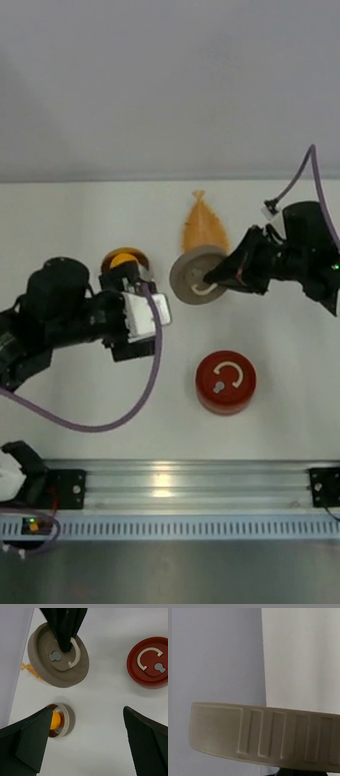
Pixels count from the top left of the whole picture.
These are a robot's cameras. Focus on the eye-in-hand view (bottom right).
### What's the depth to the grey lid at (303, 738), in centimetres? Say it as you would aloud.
Nine centimetres

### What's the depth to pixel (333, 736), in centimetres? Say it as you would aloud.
Nine centimetres

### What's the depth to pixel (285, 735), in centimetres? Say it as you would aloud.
Nine centimetres

